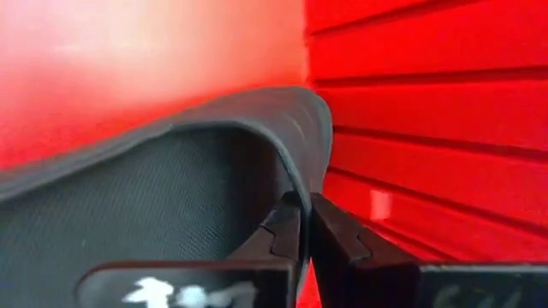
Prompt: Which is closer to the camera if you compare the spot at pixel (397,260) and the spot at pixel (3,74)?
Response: spot at pixel (397,260)

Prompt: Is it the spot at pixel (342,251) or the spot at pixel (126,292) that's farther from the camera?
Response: spot at pixel (342,251)

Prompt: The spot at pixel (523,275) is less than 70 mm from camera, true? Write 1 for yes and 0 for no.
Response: 1

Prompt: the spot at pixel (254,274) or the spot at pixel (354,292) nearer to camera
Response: spot at pixel (254,274)

